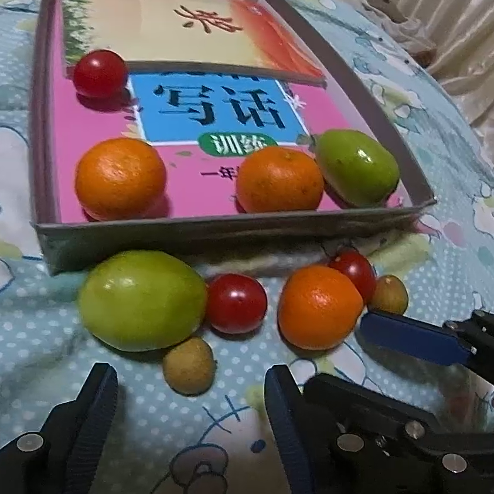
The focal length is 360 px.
Relative to the glossy green fruit seen at x=141, y=300, the cherry tomato seen at x=235, y=308 is, in the camera's directions, 35 mm to the right, 5 mm down and 24 mm forward.
To place the cherry tomato seen at x=235, y=308 at the orange seen at x=320, y=308, the robot would have to move it horizontally to the right in the image.
